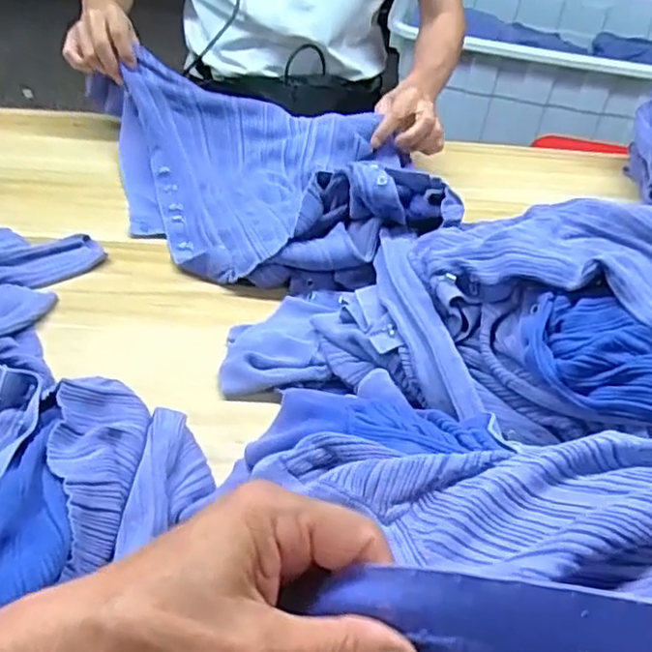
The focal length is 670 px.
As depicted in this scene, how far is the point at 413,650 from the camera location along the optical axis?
0.223 metres

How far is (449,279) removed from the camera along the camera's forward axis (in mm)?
574

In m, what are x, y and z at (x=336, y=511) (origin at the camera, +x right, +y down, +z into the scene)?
(0.004, 0.066, 0.238)

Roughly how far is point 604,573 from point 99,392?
386 millimetres

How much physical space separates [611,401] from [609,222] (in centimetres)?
17.7

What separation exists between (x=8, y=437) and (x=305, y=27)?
76.6 centimetres

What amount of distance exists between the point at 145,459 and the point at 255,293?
0.833 feet

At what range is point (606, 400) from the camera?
1.620ft

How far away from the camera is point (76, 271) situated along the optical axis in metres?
0.696

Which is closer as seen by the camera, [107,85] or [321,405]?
[321,405]

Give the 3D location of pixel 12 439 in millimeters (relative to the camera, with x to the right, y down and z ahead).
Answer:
(-227, 82, 481)

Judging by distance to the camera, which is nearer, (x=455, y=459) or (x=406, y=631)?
(x=406, y=631)

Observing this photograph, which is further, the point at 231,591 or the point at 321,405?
the point at 321,405

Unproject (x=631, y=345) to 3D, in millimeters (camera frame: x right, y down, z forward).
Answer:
(230, 15, 502)

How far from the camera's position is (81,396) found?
20.07 inches

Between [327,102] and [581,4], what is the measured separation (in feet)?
4.967

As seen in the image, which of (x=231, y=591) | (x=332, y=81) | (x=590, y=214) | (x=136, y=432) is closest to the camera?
(x=231, y=591)

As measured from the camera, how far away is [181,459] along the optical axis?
0.495m

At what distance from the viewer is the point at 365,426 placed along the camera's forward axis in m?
0.406

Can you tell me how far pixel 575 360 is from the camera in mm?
506

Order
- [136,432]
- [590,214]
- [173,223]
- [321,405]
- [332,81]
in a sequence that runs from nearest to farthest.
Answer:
[321,405] → [136,432] → [590,214] → [173,223] → [332,81]

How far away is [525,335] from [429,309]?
0.280 ft

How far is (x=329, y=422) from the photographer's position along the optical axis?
41.9 centimetres
